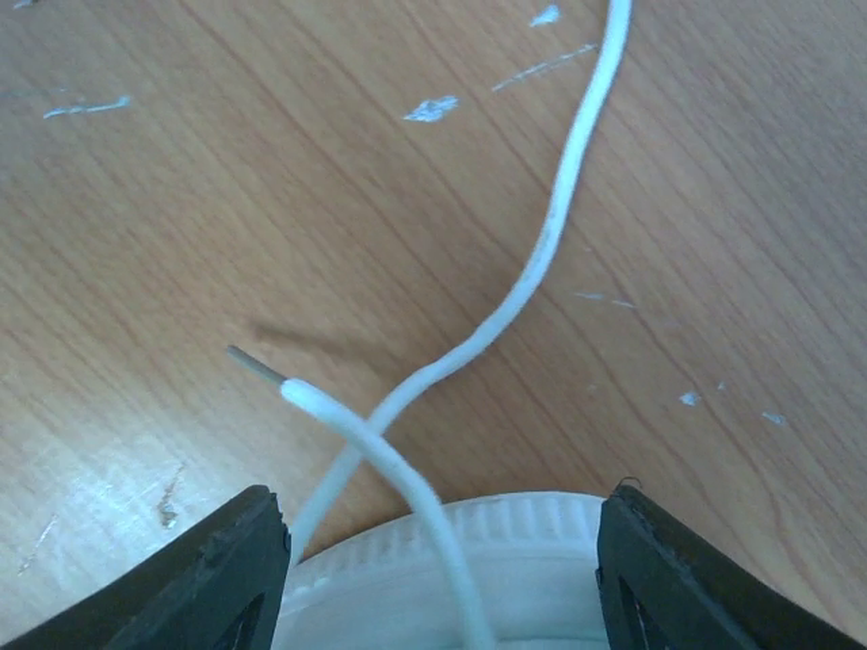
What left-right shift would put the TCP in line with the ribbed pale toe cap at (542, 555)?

0.027 m to the right

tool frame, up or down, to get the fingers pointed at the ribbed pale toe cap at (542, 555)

down

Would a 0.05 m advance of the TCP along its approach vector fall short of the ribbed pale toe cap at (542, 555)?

no

